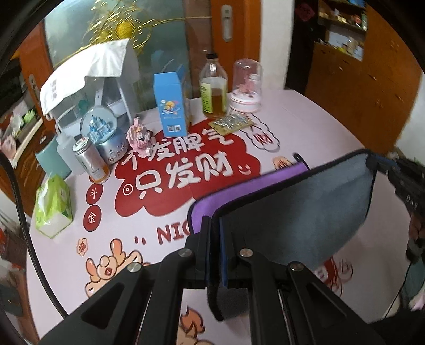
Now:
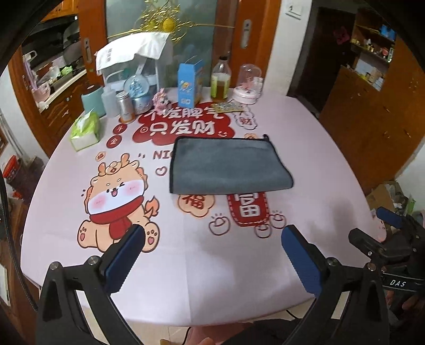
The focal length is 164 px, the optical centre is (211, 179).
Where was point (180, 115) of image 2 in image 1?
[172, 151]
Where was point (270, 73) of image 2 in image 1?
[264, 66]
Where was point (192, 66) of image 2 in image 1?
[174, 74]
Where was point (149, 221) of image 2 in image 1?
[196, 340]
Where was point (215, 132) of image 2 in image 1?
[233, 169]
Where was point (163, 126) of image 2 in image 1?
[154, 177]
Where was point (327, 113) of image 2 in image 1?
[313, 93]
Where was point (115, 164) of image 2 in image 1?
[107, 262]
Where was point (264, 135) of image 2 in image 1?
[295, 155]
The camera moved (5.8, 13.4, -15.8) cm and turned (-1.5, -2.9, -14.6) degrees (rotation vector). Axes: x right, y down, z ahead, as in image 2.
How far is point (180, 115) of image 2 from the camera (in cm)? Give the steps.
Match in image 1: (172, 151)
Lens distortion: too large to triangulate
Estimated depth: about 54.7 cm
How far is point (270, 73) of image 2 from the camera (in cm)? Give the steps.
Match in image 1: (264, 66)
Lens distortion: too large to triangulate
Estimated depth: about 67.5 cm
